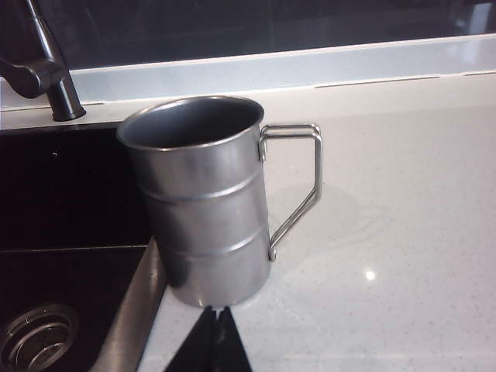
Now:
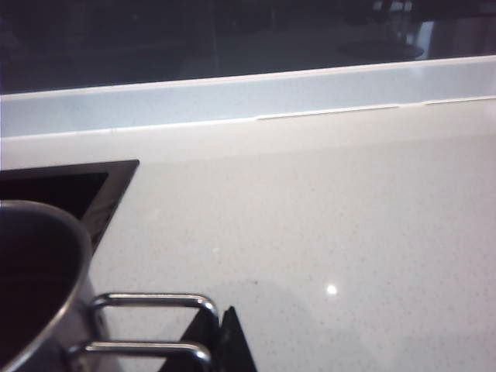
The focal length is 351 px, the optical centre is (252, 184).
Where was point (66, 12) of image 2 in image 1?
out of view
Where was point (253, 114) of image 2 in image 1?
[311, 82]
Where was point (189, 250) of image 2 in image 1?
[273, 167]
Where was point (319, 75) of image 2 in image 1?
[370, 48]
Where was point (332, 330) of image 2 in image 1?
[379, 205]
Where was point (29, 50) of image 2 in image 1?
[135, 29]
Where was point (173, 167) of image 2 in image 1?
hidden
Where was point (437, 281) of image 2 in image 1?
[457, 183]
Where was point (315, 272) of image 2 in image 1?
[366, 178]
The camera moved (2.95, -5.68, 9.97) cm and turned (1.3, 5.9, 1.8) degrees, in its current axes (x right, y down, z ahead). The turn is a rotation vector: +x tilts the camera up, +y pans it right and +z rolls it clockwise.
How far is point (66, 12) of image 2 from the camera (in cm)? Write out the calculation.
Match in image 1: out of view, so can't triangulate
Depth ≈ 41.9 cm
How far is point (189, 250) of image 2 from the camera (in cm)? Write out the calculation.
Match in image 1: (273, 167)
Lens distortion: small
Without the rotation = (273, 167) rotated by (-1.3, -5.9, -1.8) degrees = (236, 175)
Parallax in y = 175 - 250 = -75 px
Pixels from centre = 175 - 184 = -9 px
Depth = (focal length · move down - pixels from centre · move ahead) / parallax = (351 · (-5.68) - (-9) · 9.97) / (-75) = (-1993.68 - (-89.73)) / (-75) = -1903.95 / (-75) = 25.4 cm
